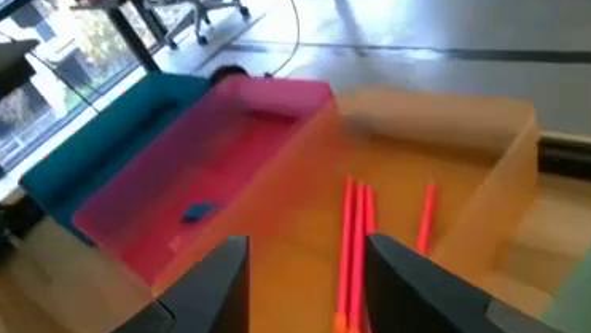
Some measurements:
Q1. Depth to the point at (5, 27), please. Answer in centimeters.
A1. 333 cm from the camera.

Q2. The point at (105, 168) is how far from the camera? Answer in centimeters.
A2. Approximately 75 cm.

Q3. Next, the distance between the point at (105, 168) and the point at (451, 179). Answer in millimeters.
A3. 519 mm

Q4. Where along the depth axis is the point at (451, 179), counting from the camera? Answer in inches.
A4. Roughly 17 in from the viewpoint.

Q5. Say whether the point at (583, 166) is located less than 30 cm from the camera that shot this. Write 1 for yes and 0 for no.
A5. 0

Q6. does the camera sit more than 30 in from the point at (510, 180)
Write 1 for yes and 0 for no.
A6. 0

